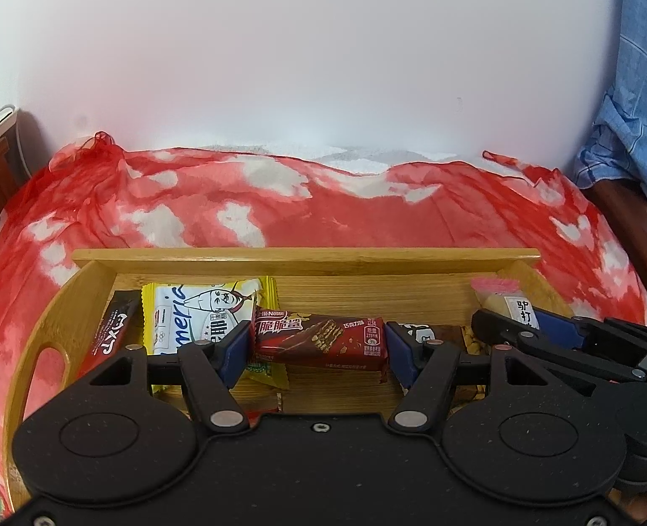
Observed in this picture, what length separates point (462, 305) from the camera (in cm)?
20.3

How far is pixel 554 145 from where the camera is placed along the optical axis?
0.393 m

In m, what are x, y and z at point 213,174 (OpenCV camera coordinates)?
(-0.120, -0.096, 0.317)

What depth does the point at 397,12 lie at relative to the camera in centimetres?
27.2

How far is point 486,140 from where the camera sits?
1.317 feet

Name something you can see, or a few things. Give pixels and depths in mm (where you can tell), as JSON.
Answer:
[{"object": "small white wrapper", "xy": [419, 331]}, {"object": "dark red chocolate wafer bar", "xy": [320, 342], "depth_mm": 134}, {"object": "wooden tray", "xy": [306, 256], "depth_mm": 207}]

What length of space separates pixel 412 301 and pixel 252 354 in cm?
11.6

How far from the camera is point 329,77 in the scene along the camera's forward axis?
34.1cm

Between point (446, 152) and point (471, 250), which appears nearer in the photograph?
point (471, 250)

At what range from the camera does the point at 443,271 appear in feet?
0.716

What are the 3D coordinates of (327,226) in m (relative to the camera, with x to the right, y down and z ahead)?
(0.003, -0.032, 0.269)

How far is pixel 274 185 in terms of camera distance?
306mm

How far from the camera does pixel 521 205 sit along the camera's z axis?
12.56 inches

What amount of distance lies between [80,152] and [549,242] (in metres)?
0.640

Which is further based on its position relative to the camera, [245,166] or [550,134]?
[550,134]

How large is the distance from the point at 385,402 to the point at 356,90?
355mm

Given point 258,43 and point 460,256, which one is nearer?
point 460,256

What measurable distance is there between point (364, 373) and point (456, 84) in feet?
1.236
